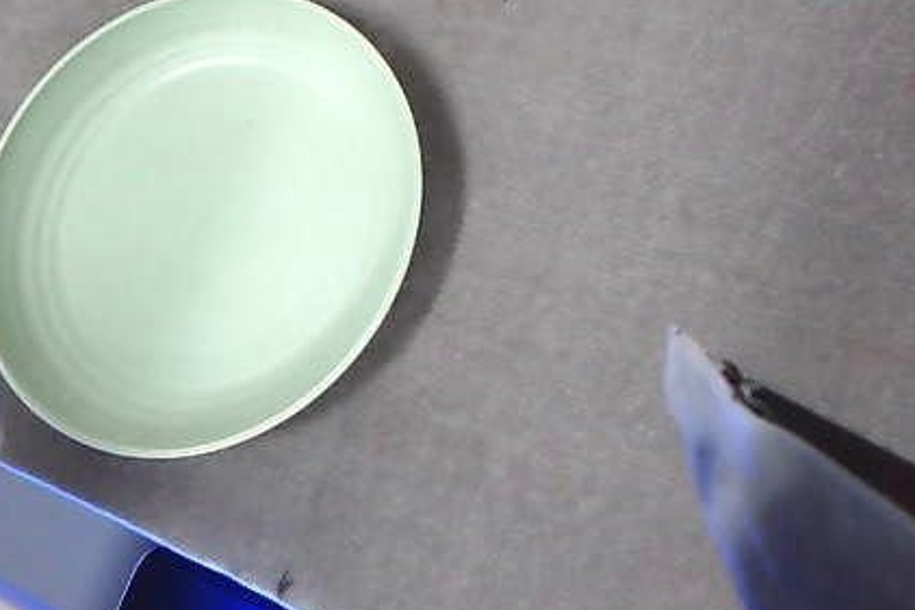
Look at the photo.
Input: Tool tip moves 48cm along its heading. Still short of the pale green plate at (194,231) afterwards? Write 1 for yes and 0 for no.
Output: 0
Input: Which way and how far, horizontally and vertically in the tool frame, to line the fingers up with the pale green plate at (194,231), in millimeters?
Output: It's 63mm left and 94mm down.
